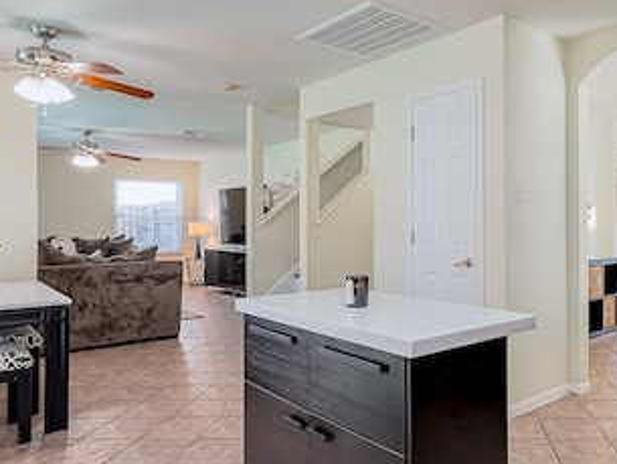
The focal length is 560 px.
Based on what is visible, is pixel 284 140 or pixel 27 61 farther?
pixel 284 140

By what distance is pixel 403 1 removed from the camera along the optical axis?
3223mm

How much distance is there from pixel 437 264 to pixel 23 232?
10.8ft

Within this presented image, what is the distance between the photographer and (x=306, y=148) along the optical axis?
18.8 feet

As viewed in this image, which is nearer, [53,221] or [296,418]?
[296,418]

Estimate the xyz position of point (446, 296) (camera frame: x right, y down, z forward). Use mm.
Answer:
(964, 446, 3759)

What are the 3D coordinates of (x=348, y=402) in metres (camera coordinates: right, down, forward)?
(0.13, 0.51, 1.70)

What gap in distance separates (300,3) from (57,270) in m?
3.60

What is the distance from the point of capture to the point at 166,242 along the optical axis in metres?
13.0

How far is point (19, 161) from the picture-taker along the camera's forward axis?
5019 millimetres

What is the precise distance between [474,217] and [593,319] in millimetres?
2797

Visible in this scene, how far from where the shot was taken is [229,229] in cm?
1074

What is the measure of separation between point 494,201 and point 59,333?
270 cm

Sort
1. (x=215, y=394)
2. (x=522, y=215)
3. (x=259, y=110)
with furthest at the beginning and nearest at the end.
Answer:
(x=259, y=110) → (x=215, y=394) → (x=522, y=215)

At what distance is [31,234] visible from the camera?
504 cm

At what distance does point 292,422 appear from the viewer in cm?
196

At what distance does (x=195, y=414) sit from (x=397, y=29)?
2.85 meters

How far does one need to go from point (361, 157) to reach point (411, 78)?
9.59 feet

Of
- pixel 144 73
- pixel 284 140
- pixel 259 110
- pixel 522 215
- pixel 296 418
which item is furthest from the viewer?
pixel 284 140

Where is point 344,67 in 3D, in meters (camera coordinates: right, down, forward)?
(0.34, -1.42, 4.83)

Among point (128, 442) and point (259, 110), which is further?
point (259, 110)

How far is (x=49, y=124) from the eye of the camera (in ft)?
28.5

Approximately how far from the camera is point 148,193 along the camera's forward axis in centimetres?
1284
